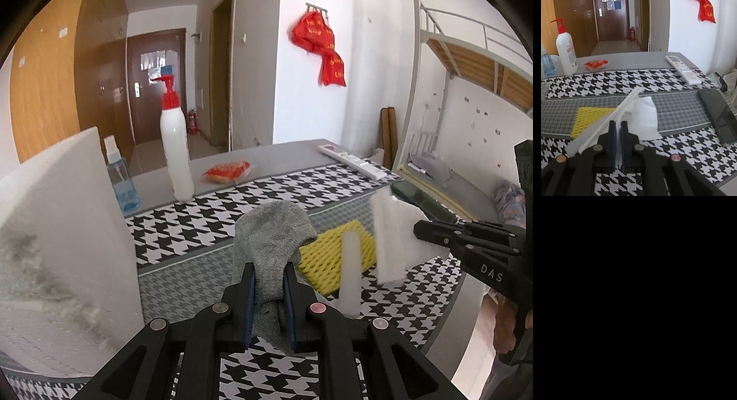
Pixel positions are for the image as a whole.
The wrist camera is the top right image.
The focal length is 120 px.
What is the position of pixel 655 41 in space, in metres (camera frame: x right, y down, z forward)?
(0.278, -0.854, 1.663)

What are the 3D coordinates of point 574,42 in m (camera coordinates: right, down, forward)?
(-0.972, -0.871, 1.521)

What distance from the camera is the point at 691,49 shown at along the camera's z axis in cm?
128.2

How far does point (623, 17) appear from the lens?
2992 mm

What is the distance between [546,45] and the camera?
104.1 cm

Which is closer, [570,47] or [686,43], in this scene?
[570,47]

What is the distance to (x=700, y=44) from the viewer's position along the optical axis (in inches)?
49.22

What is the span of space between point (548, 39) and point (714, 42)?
2139mm

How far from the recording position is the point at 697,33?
1.153 meters

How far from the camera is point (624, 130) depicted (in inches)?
3.95

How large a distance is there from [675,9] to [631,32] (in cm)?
253.3

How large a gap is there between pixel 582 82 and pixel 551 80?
0.454 feet

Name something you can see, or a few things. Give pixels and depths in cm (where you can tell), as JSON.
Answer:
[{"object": "white foam strip", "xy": [609, 116]}, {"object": "black-and-white houndstooth cloth", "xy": [685, 147], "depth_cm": 18.3}, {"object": "white tissue", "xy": [642, 115], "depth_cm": 12.9}]

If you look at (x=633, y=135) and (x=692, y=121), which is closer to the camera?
(x=633, y=135)

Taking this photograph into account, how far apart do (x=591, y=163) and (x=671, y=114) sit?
0.205 meters

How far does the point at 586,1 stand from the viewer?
1.842m

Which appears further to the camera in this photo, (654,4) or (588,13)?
(588,13)

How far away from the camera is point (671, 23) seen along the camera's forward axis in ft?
3.495
